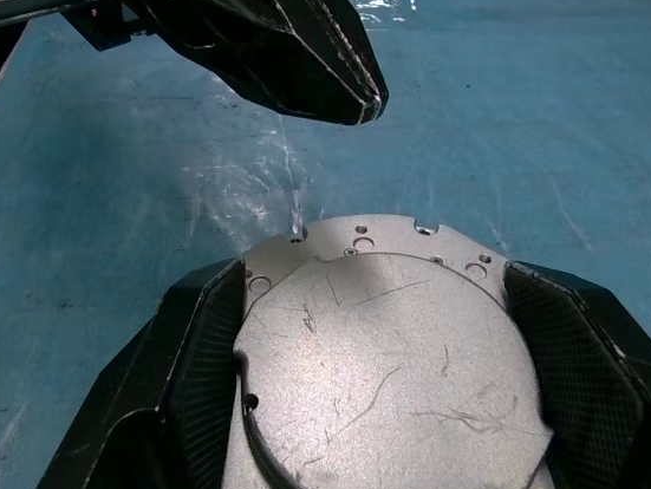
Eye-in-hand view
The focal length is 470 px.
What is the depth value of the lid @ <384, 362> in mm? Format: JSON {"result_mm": 83}
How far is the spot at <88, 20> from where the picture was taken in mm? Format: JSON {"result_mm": 110}
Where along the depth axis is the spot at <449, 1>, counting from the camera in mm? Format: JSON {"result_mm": 316}
